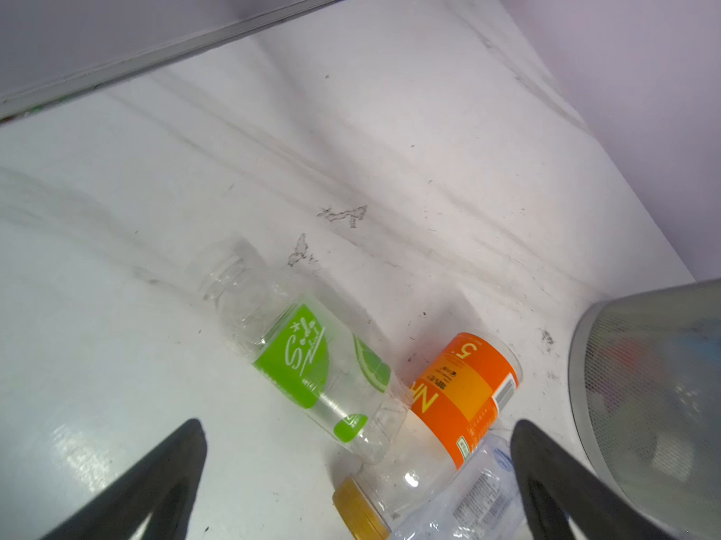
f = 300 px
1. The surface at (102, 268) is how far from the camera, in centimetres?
roughly 20.1 centimetres
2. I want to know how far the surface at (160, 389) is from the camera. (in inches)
roughly 7.8 inches
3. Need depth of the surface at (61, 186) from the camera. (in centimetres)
roughly 20.2 centimetres
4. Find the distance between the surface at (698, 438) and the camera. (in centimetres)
roughly 23.3 centimetres
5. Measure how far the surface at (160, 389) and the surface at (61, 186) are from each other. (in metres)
roughly 0.143 metres
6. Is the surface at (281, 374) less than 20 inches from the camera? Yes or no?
yes
